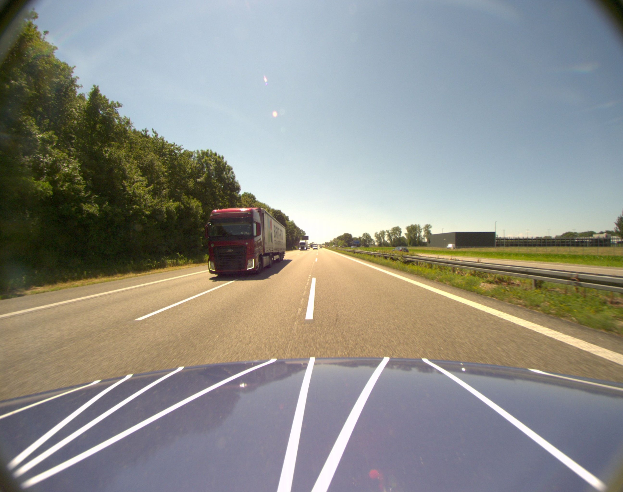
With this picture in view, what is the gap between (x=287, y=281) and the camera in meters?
10.5

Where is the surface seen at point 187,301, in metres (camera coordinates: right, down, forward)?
(-4.03, 1.70, 7.04)

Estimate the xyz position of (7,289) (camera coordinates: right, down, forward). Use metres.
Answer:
(-12.86, 1.75, 9.22)

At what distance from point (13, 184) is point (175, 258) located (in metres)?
13.1

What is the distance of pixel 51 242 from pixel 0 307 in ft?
26.0

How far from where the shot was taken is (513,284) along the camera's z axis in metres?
8.20

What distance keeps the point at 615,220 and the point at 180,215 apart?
7997 cm

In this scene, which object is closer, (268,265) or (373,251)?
(268,265)

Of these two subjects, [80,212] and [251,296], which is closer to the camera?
[251,296]

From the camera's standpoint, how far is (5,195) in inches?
392

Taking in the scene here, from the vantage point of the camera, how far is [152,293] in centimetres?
848

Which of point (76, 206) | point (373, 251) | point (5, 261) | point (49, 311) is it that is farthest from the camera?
point (373, 251)

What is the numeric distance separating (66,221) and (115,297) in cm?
1022

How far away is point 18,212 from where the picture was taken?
11.1 m

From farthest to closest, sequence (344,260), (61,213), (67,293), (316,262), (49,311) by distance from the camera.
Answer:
(344,260), (316,262), (61,213), (67,293), (49,311)

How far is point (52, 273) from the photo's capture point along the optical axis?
12.1 metres

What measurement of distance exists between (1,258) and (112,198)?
281 inches

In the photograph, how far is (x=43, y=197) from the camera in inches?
480

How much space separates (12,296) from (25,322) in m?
5.77

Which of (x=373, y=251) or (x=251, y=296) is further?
(x=373, y=251)

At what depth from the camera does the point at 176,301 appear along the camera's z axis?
6.94 metres

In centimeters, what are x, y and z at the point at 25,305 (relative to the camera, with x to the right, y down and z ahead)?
(-922, 183, 701)

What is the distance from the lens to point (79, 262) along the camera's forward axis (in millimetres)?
13550
